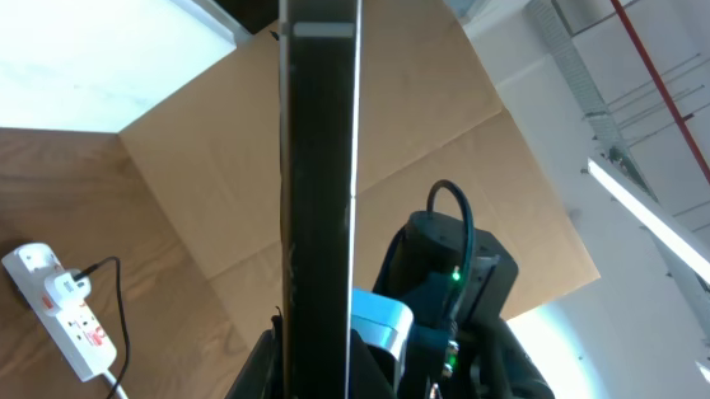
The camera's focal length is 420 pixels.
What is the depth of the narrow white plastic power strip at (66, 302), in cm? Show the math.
Actual size: about 20.4 cm
Edge pixels: (27, 244), (109, 365)
Apparent size = sqrt((109 - 27)^2 + (365 - 244)^2) = 146 px
Distance = focal length * actual size / apparent size = 420 * 20.4 / 146 = 58.7 cm
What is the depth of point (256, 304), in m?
1.00
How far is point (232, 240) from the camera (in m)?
0.98
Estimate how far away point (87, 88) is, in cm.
73.3
